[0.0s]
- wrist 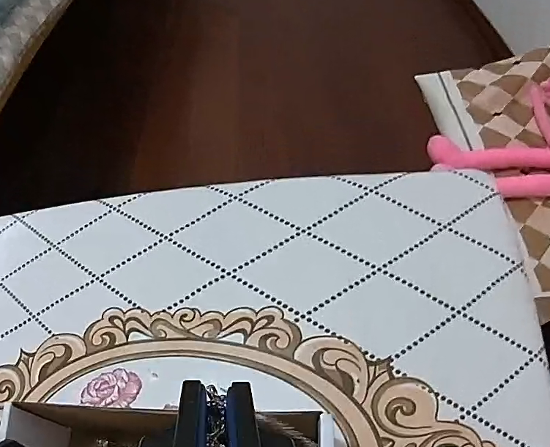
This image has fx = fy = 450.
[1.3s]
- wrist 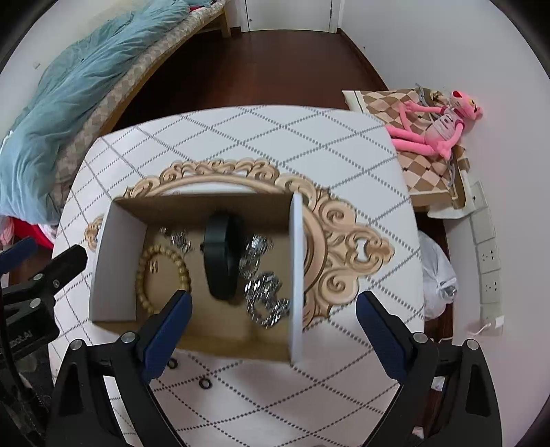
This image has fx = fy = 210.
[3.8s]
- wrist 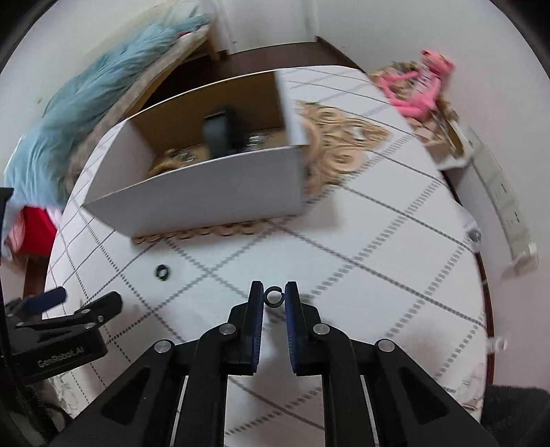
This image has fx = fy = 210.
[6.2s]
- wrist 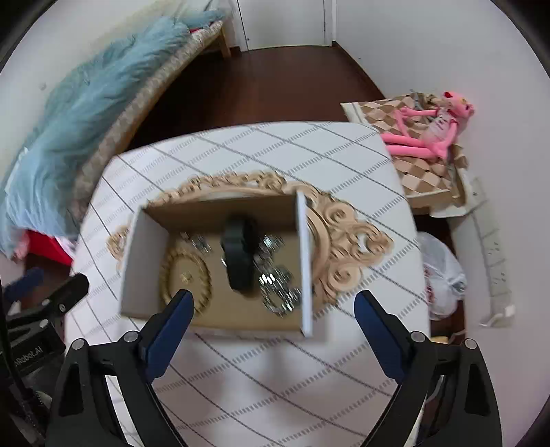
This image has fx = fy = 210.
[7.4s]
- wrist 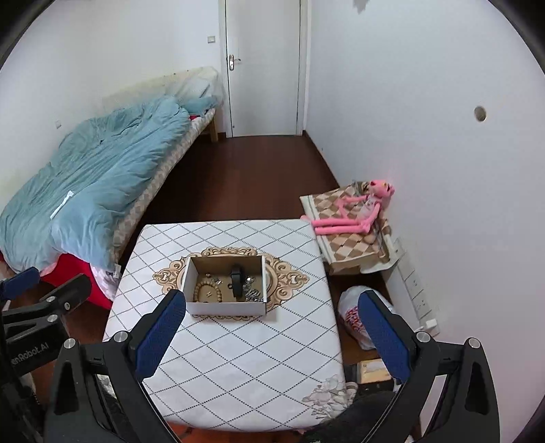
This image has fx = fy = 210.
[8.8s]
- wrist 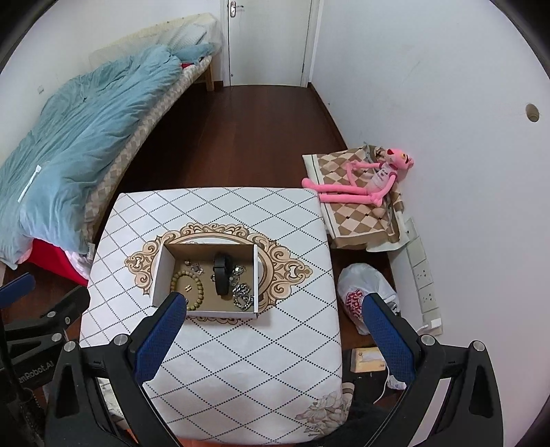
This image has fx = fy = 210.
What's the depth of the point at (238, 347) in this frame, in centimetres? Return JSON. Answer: {"answer_cm": 34.0}
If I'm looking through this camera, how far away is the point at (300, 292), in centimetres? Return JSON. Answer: {"answer_cm": 40.1}
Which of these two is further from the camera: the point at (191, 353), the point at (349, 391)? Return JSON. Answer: {"answer": "point at (349, 391)"}
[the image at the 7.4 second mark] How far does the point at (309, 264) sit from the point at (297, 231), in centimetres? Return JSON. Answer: {"answer_cm": 12.8}
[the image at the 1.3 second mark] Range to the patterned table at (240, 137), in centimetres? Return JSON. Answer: {"answer_cm": 26.5}
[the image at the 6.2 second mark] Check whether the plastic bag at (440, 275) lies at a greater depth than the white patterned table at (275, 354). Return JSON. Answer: {"answer": true}
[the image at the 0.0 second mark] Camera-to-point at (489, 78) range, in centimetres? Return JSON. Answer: {"answer_cm": 71.3}
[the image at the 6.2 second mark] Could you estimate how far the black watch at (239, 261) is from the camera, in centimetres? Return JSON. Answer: {"answer_cm": 19.5}
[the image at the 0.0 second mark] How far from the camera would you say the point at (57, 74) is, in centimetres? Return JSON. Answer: {"answer_cm": 140.2}
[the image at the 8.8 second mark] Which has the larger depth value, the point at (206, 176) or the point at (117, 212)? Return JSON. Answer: {"answer": "point at (206, 176)"}
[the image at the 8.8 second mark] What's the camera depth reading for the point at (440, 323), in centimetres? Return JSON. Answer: {"answer_cm": 47.7}
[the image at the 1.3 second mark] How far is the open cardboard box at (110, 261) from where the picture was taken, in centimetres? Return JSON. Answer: {"answer_cm": 16.0}
